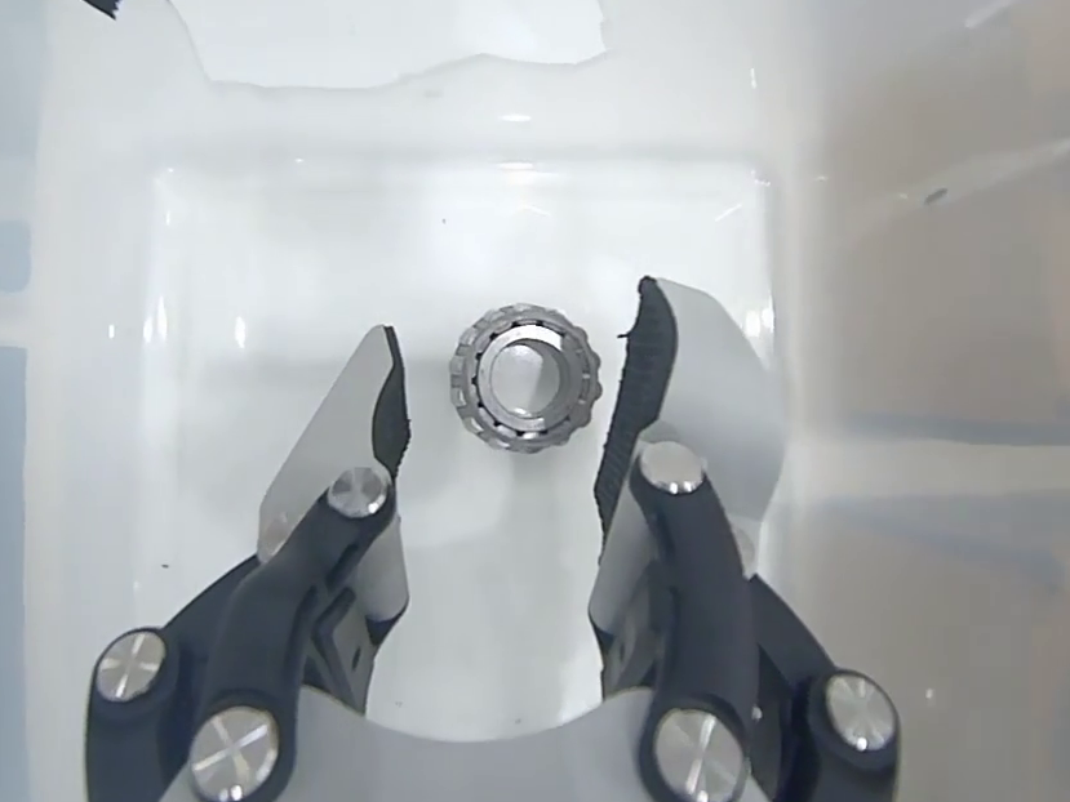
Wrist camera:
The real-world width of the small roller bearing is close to 3.7 cm.
